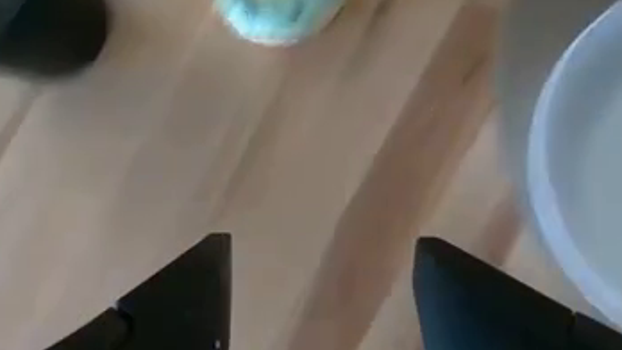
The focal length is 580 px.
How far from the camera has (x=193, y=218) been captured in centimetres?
34.9

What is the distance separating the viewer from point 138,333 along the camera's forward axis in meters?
0.07

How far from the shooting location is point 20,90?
0.39 metres

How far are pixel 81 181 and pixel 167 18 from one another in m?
0.12

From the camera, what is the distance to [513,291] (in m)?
0.08

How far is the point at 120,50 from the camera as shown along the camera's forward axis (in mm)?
377

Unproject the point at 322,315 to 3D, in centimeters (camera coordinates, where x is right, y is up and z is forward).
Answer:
(0.6, -7.8, 32.5)

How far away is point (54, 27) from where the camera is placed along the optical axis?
31.9 cm

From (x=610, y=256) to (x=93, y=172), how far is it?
0.986 feet

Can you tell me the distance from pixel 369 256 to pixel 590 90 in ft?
0.48

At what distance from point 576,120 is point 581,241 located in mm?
63

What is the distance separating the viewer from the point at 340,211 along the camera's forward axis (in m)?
0.33

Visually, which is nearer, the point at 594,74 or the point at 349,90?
the point at 594,74

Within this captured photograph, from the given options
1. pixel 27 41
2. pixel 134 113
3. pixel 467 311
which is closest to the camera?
pixel 467 311

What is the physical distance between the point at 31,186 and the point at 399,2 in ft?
0.86

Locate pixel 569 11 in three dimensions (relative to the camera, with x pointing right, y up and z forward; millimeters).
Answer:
(143, 91, 326)

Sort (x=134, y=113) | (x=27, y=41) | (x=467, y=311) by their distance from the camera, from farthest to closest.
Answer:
(x=134, y=113) > (x=27, y=41) > (x=467, y=311)

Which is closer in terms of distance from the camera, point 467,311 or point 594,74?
point 467,311

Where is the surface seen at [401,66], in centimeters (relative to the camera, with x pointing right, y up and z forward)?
(5.2, 6.3, 33.9)

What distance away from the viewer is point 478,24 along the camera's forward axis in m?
0.34

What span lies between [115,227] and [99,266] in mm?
26

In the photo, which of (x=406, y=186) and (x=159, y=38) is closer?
(x=406, y=186)

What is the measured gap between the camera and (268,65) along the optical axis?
355mm
